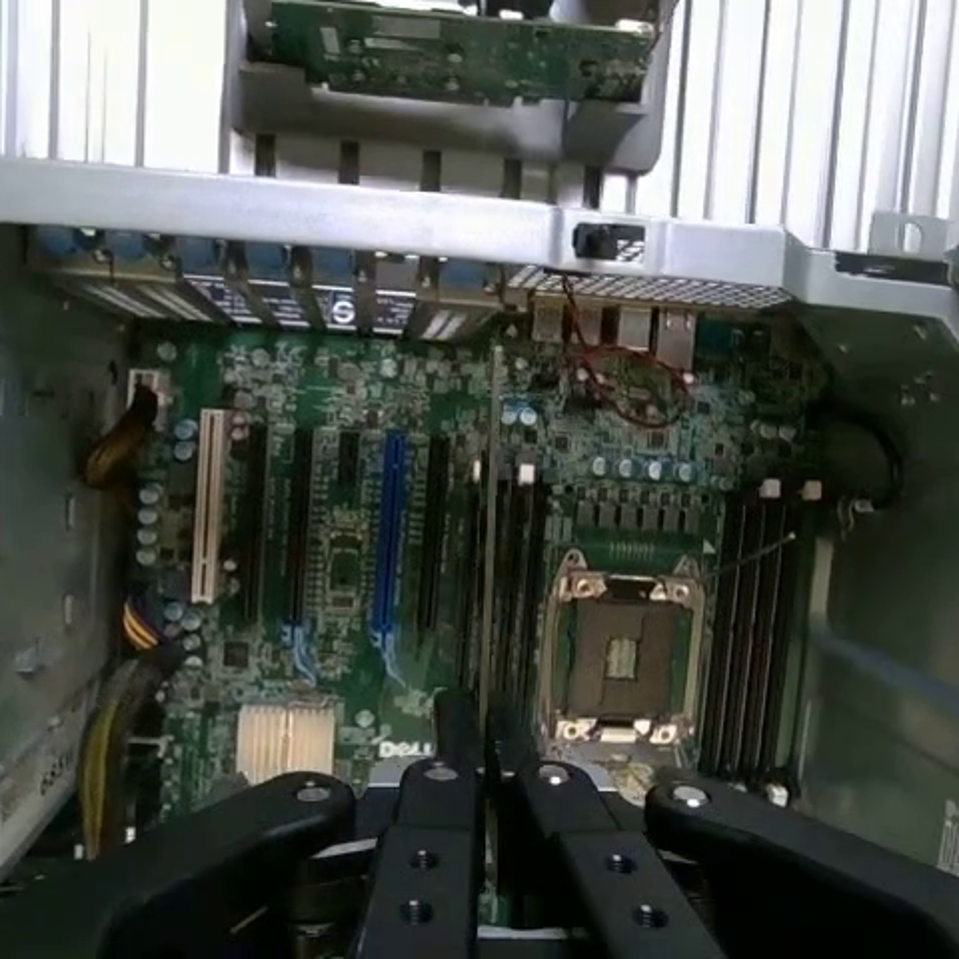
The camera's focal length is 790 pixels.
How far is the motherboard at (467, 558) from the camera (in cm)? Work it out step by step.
True size ≈ 28.3 cm
Endpoints: (130, 571), (729, 549)
Size in pixels = √((729 - 130)² + (571 - 549)²) = 599 px
Depth = focal length · true size / size in pixels = 790 · 28.3 / 599 = 37.3 cm
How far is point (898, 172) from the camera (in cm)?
39.2
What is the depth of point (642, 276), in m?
0.219
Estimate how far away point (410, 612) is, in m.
0.372
